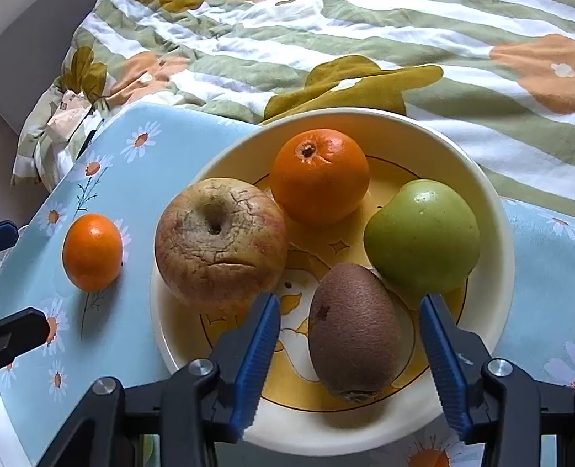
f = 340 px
### The green apple at 421,235 — depth in inches?
5.4

### Is point 203,229 nearer the camera than the kiwi at 355,332, or is it the reverse?
kiwi at 355,332

### I'd like the distance from the camera to the wrinkled apple at 219,238. (in inches)
6.2

### What distance is the cream bowl at 484,194 from the camera at in inches?
6.0

### What's the camera's distance to point 176,280 in inches?
6.0

### Camera distance of point 393,435 in inches?
4.6

### Could you estimate how much farther point 405,143 is from the camera than point 494,292 in inches?
2.5

### From the camera, how far is point 474,65 in inches?
18.6

